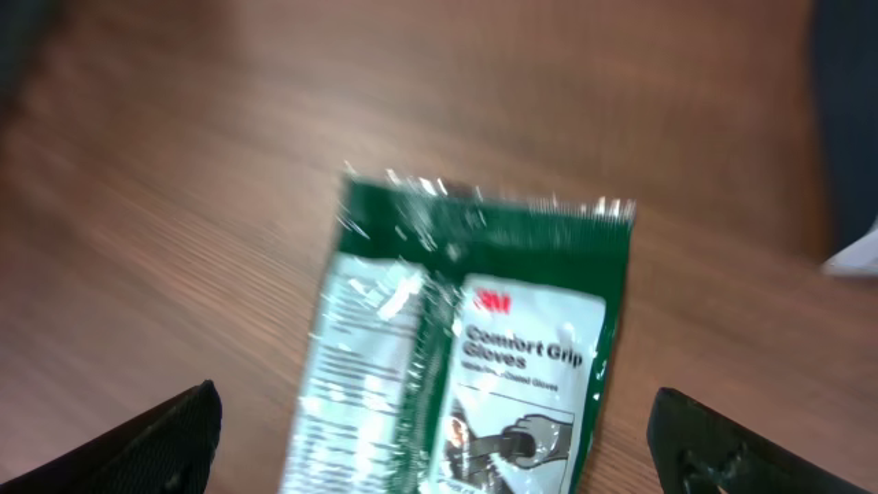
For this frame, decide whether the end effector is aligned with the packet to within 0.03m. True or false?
False.
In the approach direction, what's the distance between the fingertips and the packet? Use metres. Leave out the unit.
0.094
